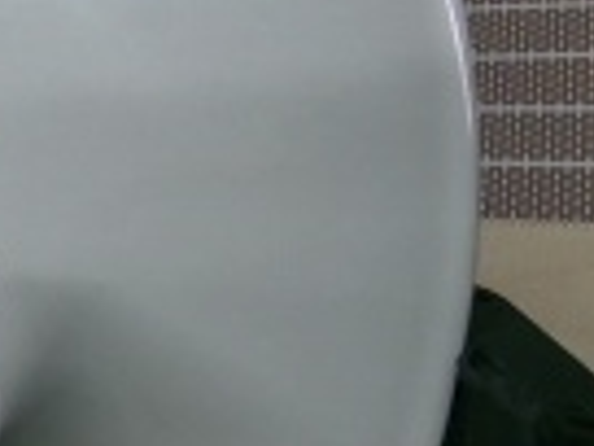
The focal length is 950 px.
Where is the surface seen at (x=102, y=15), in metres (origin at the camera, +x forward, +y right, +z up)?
(0.107, -0.022, 0.024)

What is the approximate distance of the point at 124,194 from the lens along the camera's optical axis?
9.9 centimetres

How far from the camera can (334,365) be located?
0.088 metres

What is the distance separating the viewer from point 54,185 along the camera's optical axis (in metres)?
0.105

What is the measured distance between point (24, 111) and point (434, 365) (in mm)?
57

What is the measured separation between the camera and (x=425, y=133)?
0.091 metres

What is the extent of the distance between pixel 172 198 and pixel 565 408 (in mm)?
42

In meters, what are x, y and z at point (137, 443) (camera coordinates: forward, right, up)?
(0.091, -0.016, -0.022)

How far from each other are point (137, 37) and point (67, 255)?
25 millimetres

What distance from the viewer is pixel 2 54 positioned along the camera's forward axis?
114 millimetres

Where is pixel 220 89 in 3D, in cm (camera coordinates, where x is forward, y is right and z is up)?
(9.8, -0.8, 1.4)

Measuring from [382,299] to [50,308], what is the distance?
3.5 cm

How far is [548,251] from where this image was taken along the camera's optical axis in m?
0.193

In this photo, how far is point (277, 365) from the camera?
0.294 ft

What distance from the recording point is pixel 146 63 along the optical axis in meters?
0.103

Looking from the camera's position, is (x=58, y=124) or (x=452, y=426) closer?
(x=452, y=426)

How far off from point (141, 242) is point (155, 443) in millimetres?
21

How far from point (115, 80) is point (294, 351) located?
0.037m

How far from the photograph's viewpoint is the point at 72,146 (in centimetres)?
10.5
